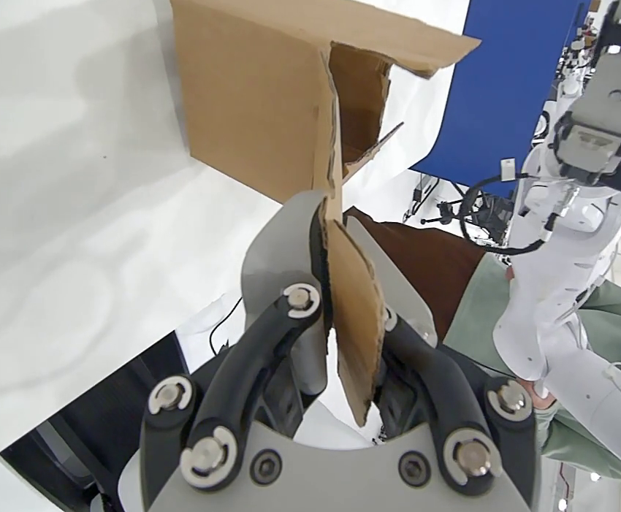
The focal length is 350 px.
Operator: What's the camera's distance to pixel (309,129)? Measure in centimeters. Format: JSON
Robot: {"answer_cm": 13.6}
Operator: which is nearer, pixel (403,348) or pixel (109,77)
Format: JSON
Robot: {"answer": "pixel (403,348)"}
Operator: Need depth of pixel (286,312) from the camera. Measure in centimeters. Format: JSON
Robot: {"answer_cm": 9.2}
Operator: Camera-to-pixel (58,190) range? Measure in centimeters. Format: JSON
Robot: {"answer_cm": 15.5}
